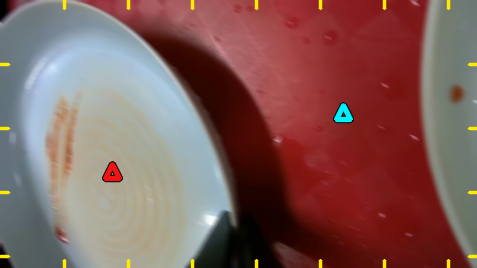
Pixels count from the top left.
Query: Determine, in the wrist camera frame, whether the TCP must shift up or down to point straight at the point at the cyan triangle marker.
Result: In the picture, up.
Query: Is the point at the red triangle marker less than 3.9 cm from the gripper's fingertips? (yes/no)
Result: no
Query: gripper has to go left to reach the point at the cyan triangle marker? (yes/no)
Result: no
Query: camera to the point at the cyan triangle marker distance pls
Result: 7.9 cm from the camera.
